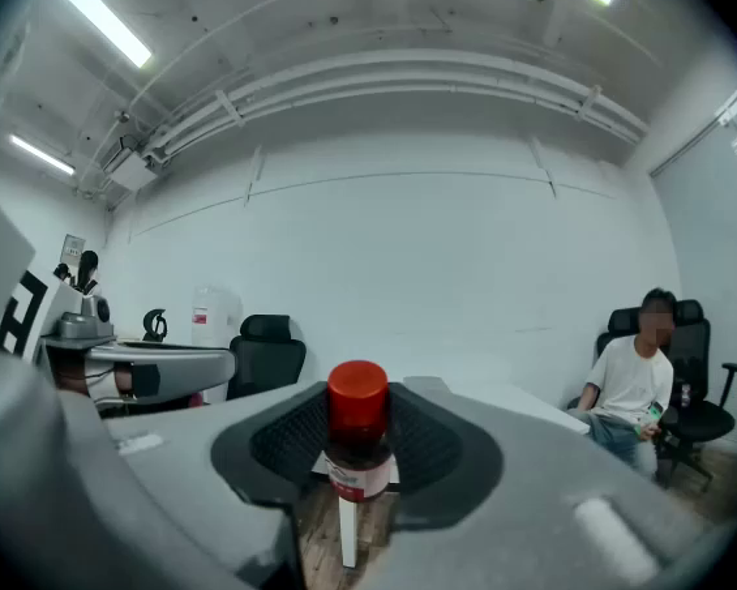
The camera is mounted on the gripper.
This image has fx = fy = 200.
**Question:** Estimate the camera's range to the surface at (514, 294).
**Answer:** Approx. 1061 mm

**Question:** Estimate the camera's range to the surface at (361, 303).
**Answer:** Approx. 1167 mm

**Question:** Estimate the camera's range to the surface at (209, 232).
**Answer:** Approx. 1405 mm

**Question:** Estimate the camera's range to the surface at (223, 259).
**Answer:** Approx. 1344 mm

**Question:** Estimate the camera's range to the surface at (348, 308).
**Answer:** Approx. 1172 mm

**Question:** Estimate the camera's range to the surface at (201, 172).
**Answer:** Approx. 1563 mm

